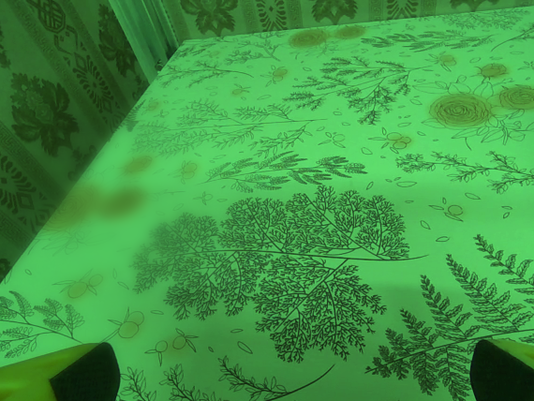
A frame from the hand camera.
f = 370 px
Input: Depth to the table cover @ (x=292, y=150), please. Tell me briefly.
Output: Around 25.4cm.
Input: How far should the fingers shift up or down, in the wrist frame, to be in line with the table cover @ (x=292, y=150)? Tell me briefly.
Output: Moving 0.8cm up aligns it.
